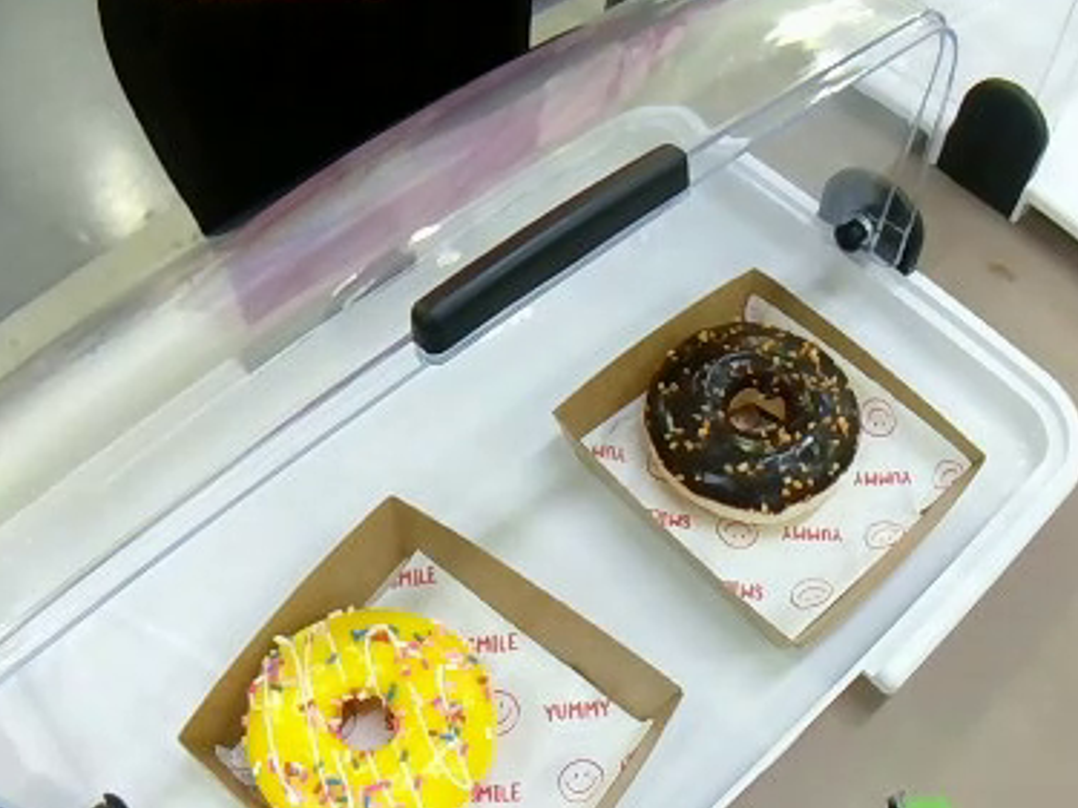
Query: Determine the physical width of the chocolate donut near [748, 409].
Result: 9.1 cm.
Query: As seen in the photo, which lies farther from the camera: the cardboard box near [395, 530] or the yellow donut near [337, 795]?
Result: The cardboard box.
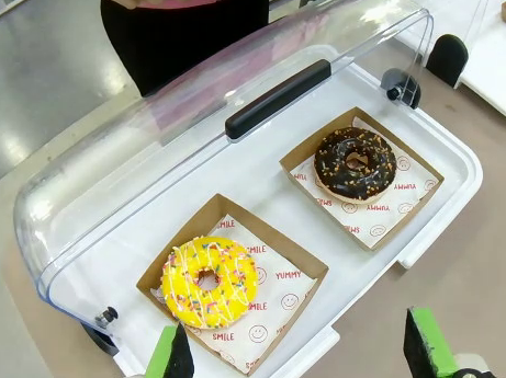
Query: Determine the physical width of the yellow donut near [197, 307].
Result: 9.2 cm.
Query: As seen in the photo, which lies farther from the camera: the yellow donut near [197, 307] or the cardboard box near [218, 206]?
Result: The cardboard box.
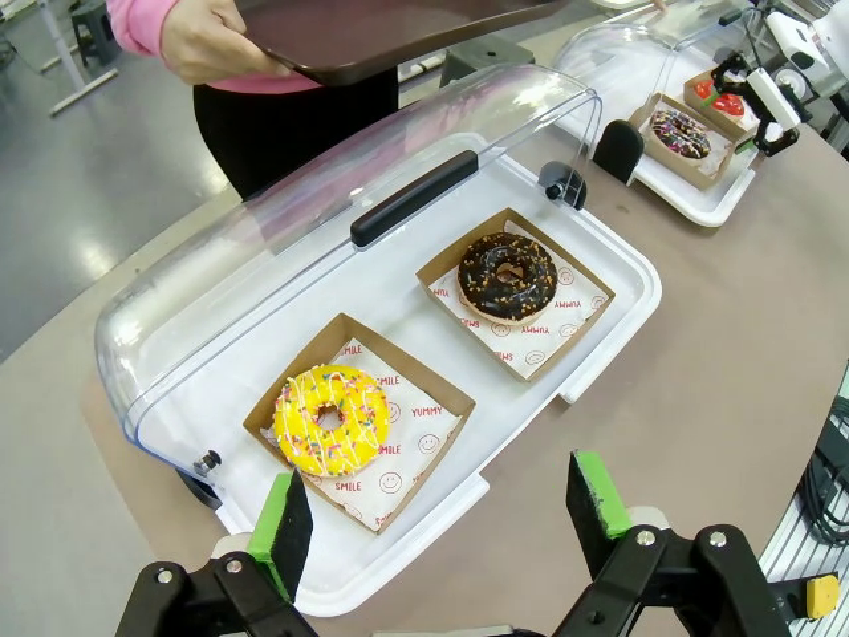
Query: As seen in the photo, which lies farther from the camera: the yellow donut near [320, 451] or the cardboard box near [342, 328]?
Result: The cardboard box.
